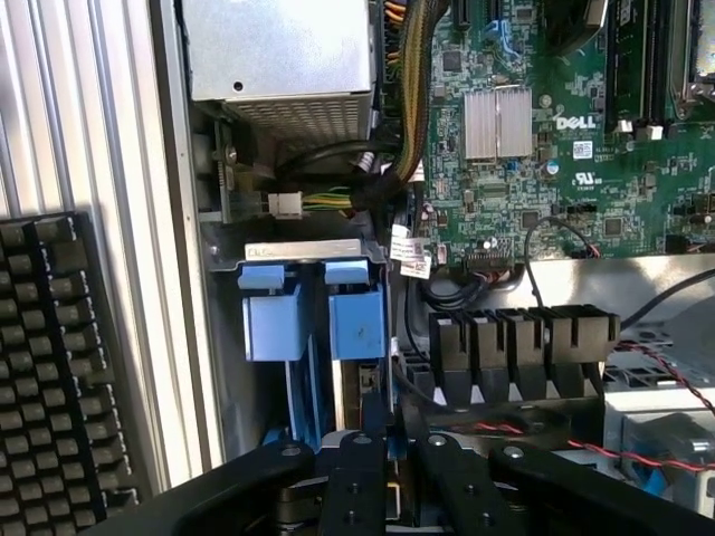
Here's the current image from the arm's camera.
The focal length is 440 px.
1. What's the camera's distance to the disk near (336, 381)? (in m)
0.186 metres.
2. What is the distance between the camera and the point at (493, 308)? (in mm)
326 millimetres.
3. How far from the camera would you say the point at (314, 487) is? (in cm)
9.7 centimetres.
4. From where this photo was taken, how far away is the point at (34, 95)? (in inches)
12.3 inches.
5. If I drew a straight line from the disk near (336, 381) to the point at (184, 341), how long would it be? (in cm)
20.3 centimetres.
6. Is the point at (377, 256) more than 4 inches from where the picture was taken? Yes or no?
Yes.
